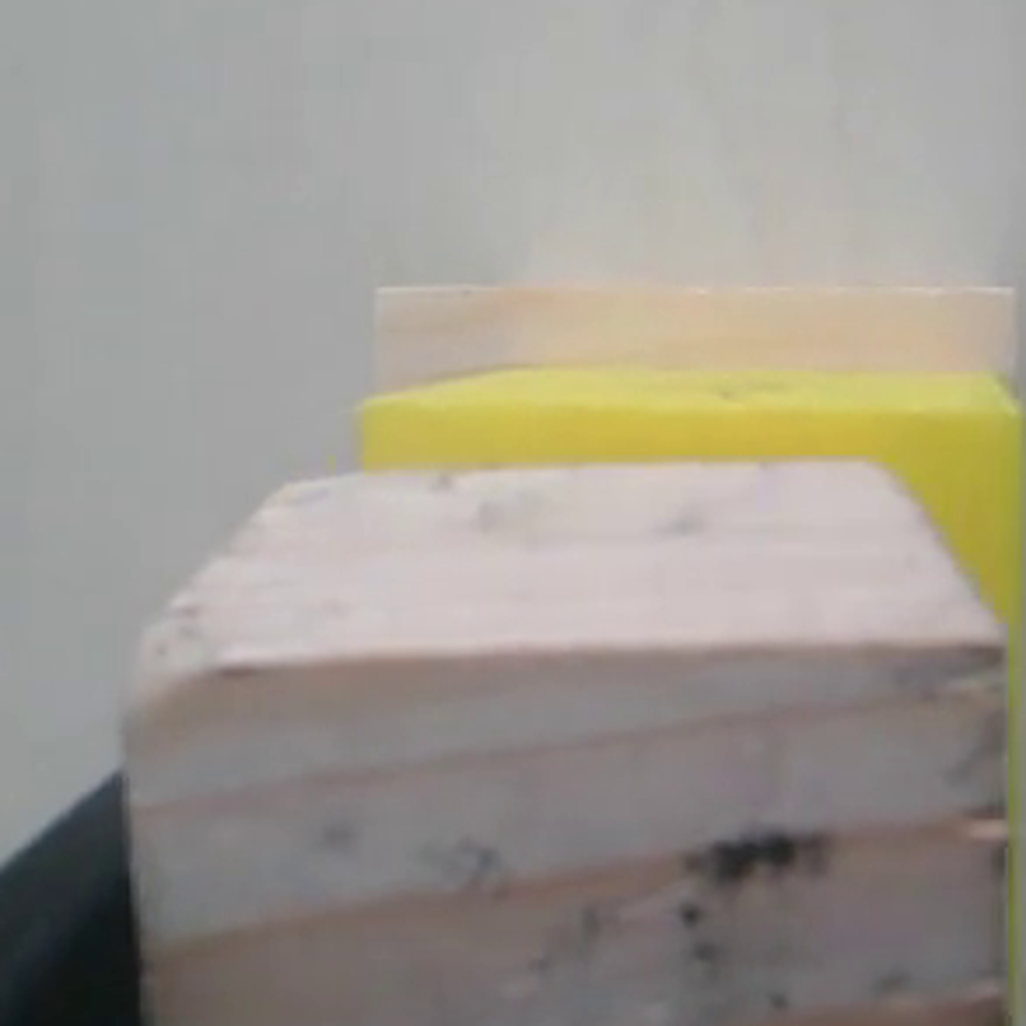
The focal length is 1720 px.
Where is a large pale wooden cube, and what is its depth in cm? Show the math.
Position in the image: (569, 859)
Endpoints: (141, 906), (1003, 906)
Apparent size = 1003 - 141 = 862 px
Physical size ~ 4.8 cm
Depth = focal length * physical size / apparent size = 1720 * 4.8 / 862 = 9.6 cm
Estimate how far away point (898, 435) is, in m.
0.148
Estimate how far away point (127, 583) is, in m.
0.309
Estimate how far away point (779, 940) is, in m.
0.099
